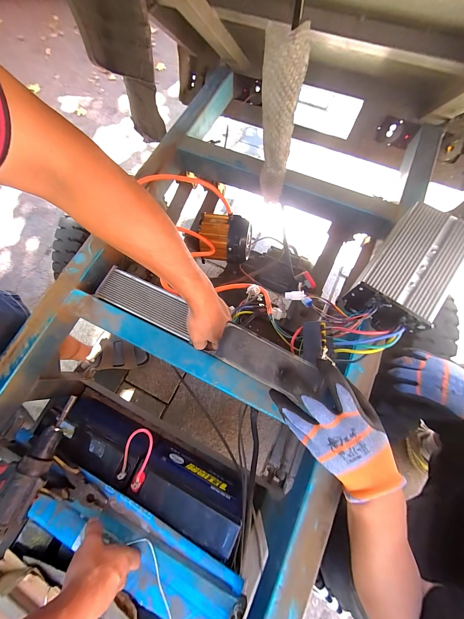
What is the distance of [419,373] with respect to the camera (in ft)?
1.44

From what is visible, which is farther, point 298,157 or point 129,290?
point 298,157

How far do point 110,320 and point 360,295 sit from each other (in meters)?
0.48

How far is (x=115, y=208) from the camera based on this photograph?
0.771 ft

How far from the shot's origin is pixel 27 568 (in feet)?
1.32

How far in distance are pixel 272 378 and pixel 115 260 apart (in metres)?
0.43

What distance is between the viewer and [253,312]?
1.700 ft

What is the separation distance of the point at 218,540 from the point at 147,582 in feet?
0.43

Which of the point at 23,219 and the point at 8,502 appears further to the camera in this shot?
the point at 23,219

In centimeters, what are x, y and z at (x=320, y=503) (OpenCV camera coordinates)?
(13.4, 29.7, 37.3)

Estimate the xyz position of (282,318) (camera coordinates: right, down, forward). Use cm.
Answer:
(13.3, 2.3, 64.3)

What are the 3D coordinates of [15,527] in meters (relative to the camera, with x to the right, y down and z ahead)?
(-0.342, 0.341, 0.362)

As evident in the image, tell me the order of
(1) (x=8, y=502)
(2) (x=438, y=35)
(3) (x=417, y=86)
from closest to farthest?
(1) (x=8, y=502), (2) (x=438, y=35), (3) (x=417, y=86)

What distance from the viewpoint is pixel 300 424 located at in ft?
1.06

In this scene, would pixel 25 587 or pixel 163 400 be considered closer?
pixel 25 587

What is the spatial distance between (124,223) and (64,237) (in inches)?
18.33

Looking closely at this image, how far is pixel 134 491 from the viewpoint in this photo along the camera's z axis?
1.493 ft

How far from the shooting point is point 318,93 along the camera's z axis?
4.406ft

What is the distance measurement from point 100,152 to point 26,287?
1136mm

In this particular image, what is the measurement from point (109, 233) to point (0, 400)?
43.1cm

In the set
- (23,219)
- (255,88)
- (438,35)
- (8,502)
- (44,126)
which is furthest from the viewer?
(23,219)

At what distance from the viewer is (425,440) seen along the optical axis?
0.79 m

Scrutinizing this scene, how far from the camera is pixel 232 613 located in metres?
0.38
